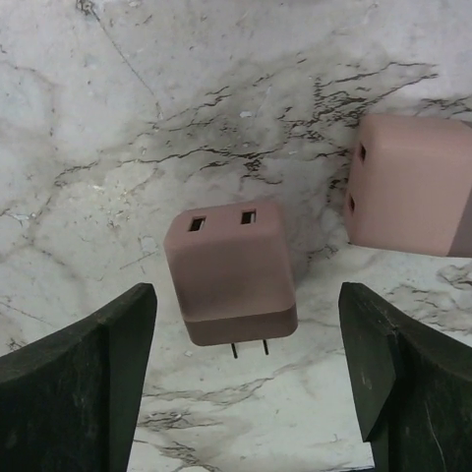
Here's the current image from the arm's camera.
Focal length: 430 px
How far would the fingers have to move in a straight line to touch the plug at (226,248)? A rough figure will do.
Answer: 0.02 meters in a straight line.
